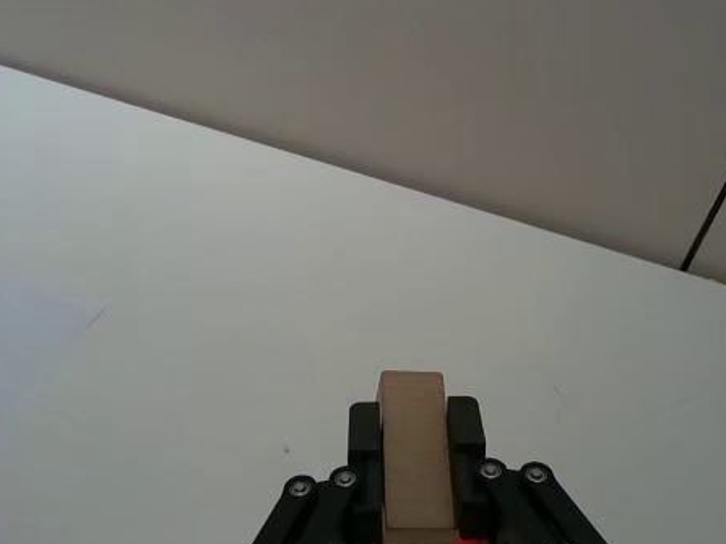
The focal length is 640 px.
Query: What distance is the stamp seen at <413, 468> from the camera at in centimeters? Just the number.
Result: 15.7
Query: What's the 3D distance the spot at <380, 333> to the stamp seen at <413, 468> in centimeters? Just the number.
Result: 18.9
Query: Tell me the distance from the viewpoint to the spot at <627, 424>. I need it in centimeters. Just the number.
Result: 31.7
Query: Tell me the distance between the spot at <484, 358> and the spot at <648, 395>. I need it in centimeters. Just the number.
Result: 8.9
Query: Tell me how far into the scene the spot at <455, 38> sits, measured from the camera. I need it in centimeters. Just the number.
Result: 37.7
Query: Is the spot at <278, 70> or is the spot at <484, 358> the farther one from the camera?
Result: spot at <278, 70>
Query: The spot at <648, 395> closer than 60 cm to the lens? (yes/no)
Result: yes
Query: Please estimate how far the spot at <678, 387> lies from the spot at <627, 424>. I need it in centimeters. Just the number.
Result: 4.5
